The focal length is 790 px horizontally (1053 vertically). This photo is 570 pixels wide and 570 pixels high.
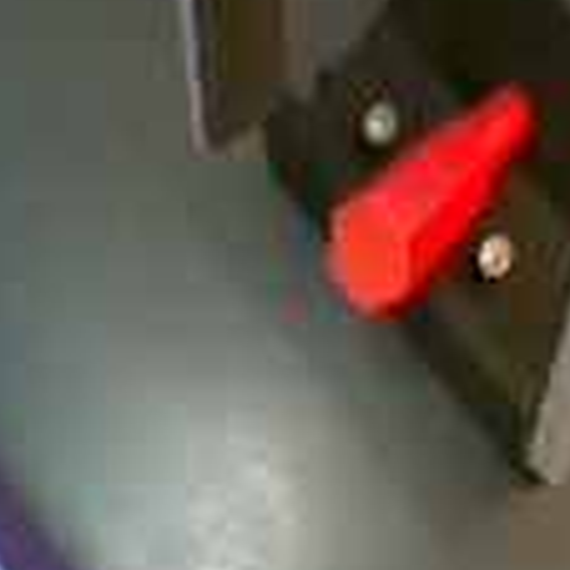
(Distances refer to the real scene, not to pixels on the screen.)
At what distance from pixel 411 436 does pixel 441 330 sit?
43 millimetres

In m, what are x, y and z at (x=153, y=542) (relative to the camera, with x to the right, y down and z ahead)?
(-0.043, 0.063, 0.255)

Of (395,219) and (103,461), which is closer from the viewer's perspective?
(395,219)

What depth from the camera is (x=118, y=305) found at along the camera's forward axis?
272 millimetres

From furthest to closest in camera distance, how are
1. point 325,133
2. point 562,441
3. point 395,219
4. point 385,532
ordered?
point 385,532, point 325,133, point 395,219, point 562,441

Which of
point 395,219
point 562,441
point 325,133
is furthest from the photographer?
point 325,133

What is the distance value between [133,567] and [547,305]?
5.88 inches

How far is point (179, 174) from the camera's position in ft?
0.920

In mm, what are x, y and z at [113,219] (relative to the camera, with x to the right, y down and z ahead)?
(-58, -16, 279)

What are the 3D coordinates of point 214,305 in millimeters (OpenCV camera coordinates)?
(-23, 6, 270)

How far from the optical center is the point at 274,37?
17.4cm

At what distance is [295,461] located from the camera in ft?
0.845

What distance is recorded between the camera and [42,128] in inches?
11.30

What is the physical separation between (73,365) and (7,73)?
0.084 metres

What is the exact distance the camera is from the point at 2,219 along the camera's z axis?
0.281 metres

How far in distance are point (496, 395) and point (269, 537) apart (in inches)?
3.26

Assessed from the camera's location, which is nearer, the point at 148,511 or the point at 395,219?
the point at 395,219

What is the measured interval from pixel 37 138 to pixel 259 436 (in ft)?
0.364

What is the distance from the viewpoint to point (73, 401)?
0.874 feet

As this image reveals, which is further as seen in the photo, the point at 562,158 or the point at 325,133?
the point at 562,158

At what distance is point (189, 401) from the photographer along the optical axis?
0.264 meters

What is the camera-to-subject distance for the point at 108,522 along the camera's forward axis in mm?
257

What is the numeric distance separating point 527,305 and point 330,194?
0.243 feet
